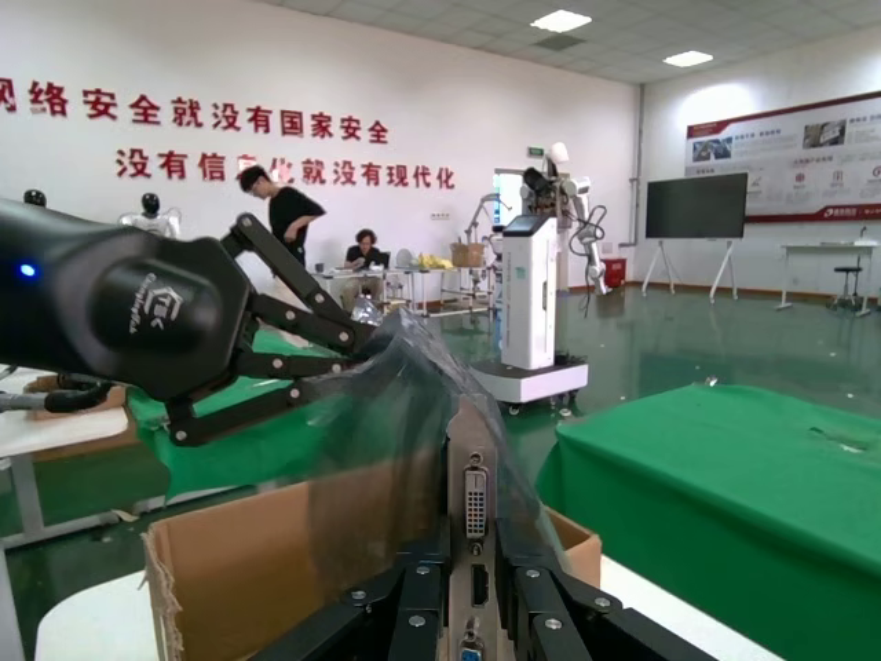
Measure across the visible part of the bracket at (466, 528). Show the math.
True span ≈ 1.2 cm
Opposite edges: (450, 529), (495, 528)
Span in pixels = √((495 - 450)² + (529 - 528)²) = 45 px
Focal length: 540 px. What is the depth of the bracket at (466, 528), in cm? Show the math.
Depth = focal length · true span / span in pixels = 540 · 1.2 / 45 = 14.4 cm
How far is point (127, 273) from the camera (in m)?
0.220
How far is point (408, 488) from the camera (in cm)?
16.3
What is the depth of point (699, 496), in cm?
74.4
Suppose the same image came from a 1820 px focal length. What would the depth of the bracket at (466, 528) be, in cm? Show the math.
Depth = focal length · true span / span in pixels = 1820 · 1.2 / 45 = 48.5 cm
